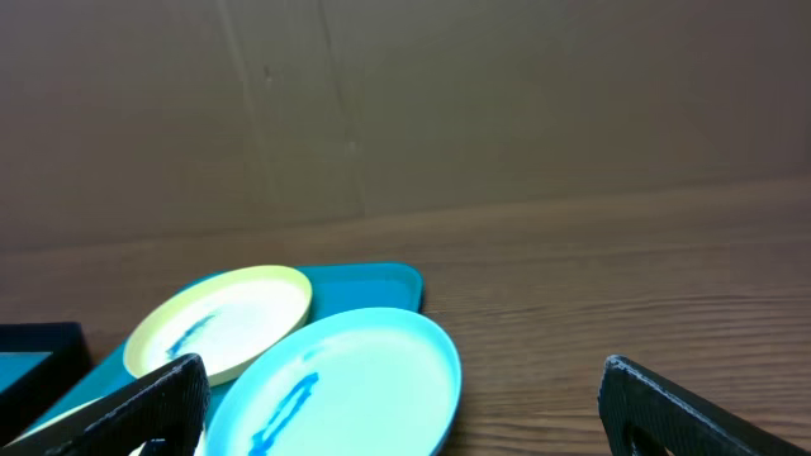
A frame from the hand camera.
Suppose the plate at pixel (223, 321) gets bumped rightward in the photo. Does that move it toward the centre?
Yes
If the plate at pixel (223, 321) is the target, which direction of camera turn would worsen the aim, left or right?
Right
